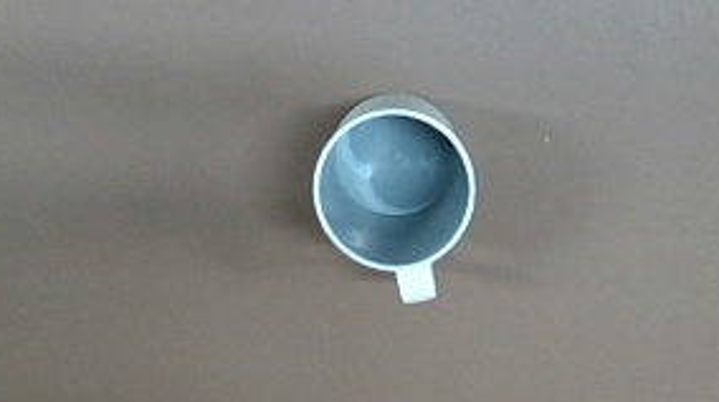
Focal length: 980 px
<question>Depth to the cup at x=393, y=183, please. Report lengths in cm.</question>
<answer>Depth: 58.0 cm.</answer>
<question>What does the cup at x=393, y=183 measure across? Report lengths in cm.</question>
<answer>9.1 cm, roughly.</answer>
